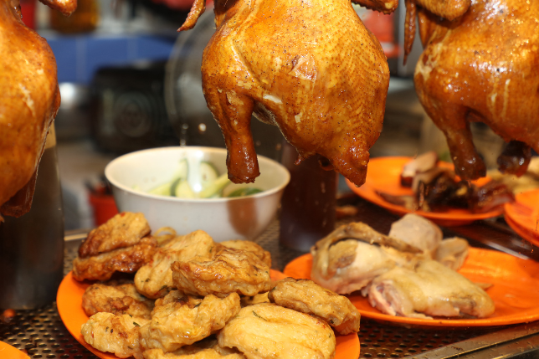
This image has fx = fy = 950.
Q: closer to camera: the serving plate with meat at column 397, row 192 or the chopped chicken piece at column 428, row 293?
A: the chopped chicken piece
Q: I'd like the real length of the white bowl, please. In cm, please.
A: 17.1 cm
